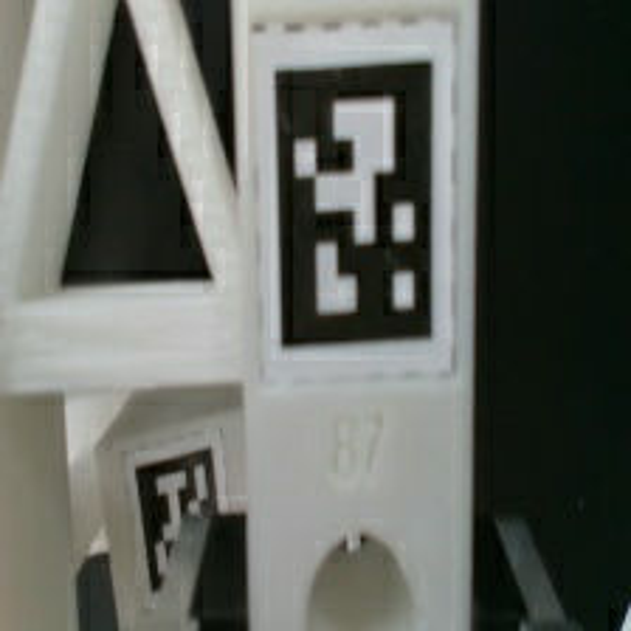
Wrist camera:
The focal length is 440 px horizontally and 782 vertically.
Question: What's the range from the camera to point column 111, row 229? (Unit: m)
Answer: 0.209 m or so.

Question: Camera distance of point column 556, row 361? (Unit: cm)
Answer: It's roughly 22.1 cm from the lens.

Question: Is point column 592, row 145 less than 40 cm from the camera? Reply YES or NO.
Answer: YES

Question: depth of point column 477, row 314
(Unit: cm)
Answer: The depth is 21.6 cm.

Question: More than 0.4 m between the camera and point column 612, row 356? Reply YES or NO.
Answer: NO

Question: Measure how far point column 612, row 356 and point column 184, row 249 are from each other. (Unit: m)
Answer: approx 0.211 m

